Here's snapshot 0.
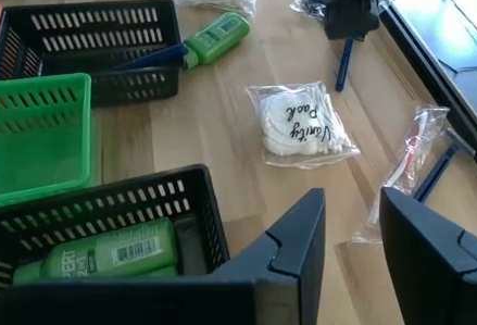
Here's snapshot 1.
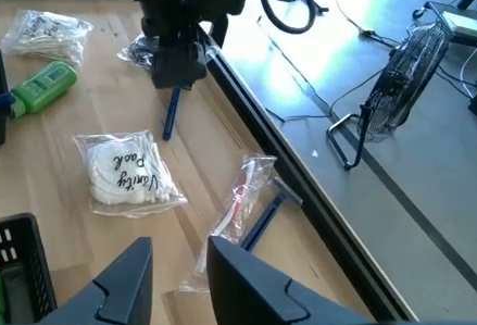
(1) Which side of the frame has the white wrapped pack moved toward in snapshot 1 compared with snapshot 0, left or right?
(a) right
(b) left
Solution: b
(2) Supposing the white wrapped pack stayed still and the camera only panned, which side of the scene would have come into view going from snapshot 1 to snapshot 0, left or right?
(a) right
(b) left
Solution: b
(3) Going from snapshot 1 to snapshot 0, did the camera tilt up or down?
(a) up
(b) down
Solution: b
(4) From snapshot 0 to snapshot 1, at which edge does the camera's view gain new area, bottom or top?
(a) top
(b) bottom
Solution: a
